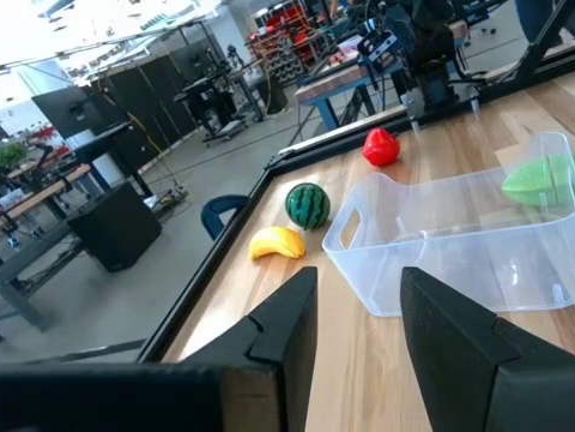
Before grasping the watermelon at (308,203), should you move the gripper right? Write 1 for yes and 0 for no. 0
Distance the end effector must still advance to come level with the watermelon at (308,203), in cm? Something like 39.9 centimeters.
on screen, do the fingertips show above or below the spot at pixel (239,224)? In the picture, the fingertips are below the spot at pixel (239,224).
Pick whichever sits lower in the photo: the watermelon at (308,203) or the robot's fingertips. The robot's fingertips are lower in the photo.
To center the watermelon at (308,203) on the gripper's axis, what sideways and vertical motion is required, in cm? Move 4.2 centimeters left and 10.2 centimeters down.
